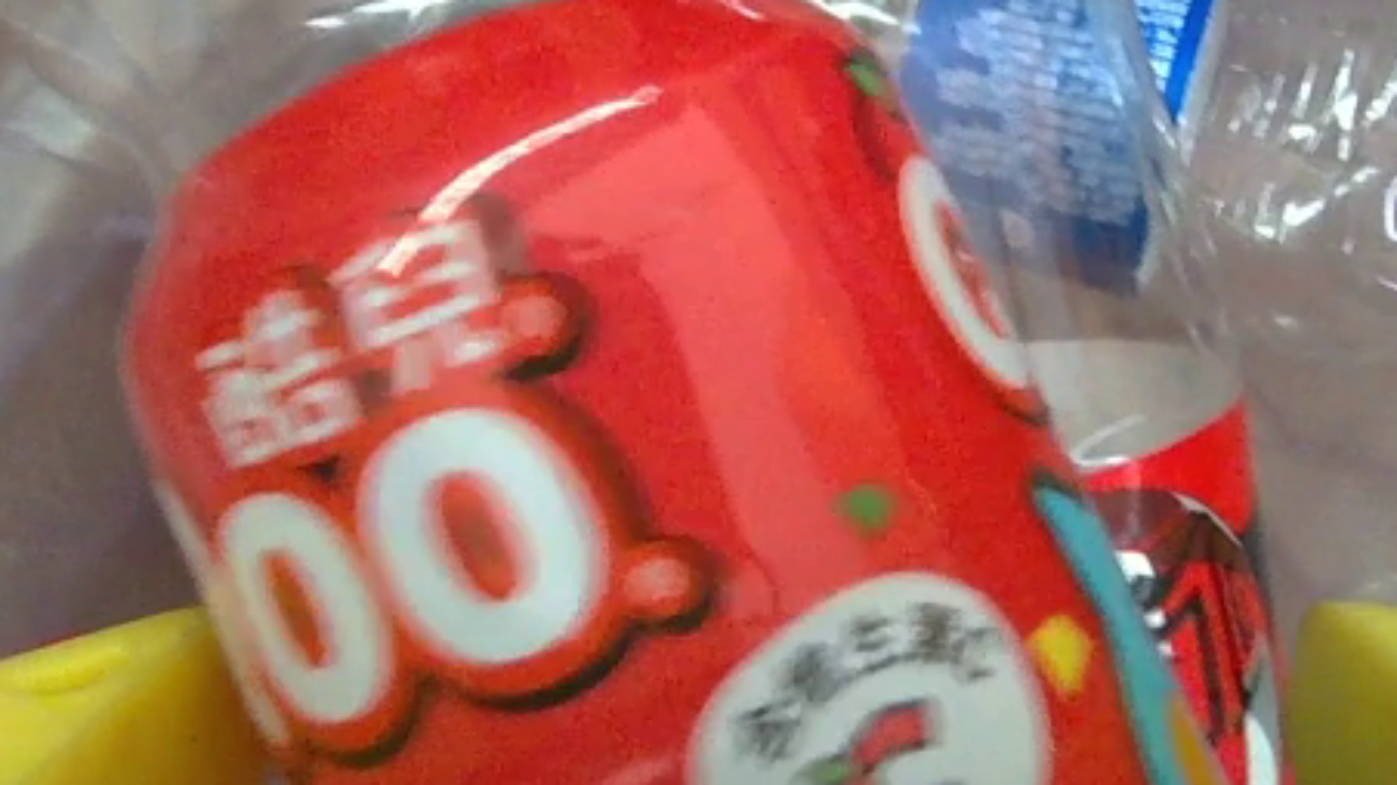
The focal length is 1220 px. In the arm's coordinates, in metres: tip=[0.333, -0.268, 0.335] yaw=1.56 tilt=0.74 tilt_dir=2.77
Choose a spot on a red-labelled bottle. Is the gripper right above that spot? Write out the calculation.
Red-labelled bottle: at (690, 560)
Where the gripper would land: (717, 648)
Gap right in the image ≈ -0.013 m
Gap up in the image ≈ 0.010 m
Image right, in the arm's axes = (cos(yaw), sin(yaw)) = (cos(1.56), sin(1.56)) = (0.011, 1.000)
Image up, in the arm's axes = (-sin(yaw), cos(yaw)) = (-1.000, 0.011)
Move = gap right × image right + gap up × image up = -0.013 × (0.011, 1.000) + 0.010 × (-1.000, 0.011) = (-0.010, -0.013) m
New position = tip + move = (0.333, -0.268) + (-0.010, -0.013) = (0.323, -0.281) m
Distance to move = √((-0.010)² + (-0.013)²) = 0.016 m
Lined up (within 0.02 m)? 0.016 < 0.02, so yes
